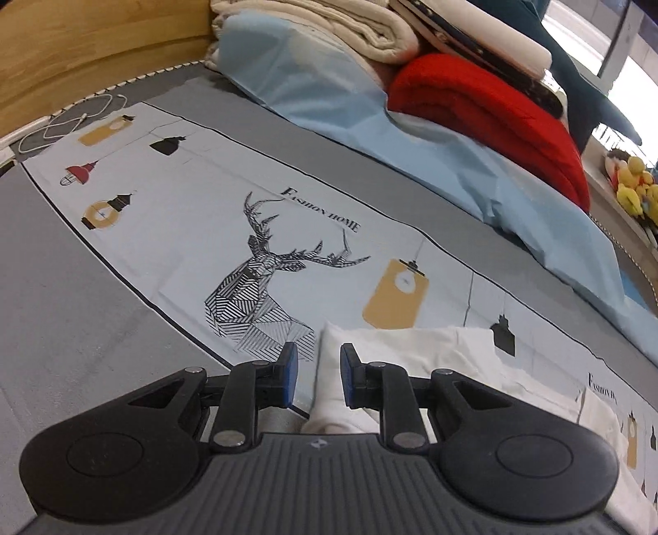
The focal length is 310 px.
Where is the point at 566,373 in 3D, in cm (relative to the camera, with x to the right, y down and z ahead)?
(39.1, 15.5, 35.6)

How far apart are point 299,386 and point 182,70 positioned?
0.905m

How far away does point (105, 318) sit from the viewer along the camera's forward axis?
9.99 inches

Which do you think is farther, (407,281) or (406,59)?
(406,59)

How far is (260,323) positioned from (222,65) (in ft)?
2.144

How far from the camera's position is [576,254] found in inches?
19.28

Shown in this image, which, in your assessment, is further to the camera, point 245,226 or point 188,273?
point 245,226

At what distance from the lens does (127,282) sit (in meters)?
0.285

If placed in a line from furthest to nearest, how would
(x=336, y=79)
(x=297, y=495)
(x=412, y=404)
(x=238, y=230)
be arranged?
(x=336, y=79) → (x=238, y=230) → (x=412, y=404) → (x=297, y=495)

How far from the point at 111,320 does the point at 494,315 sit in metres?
0.483

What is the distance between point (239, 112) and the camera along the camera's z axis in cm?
57.9

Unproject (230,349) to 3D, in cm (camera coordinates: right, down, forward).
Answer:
(-8.6, 6.9, 27.5)

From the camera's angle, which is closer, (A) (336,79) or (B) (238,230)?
(B) (238,230)

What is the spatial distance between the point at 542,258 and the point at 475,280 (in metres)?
0.237

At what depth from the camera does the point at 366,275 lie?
1.233 feet

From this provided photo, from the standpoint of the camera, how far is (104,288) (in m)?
0.273

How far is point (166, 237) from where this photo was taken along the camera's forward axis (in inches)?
13.15

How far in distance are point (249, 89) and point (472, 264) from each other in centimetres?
61.1

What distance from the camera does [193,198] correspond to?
15.15 inches

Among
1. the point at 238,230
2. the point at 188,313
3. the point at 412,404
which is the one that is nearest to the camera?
the point at 412,404

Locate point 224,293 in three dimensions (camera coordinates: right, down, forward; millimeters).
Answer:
(-102, 17, 311)

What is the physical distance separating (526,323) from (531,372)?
0.292 feet

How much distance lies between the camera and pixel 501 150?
0.525 metres
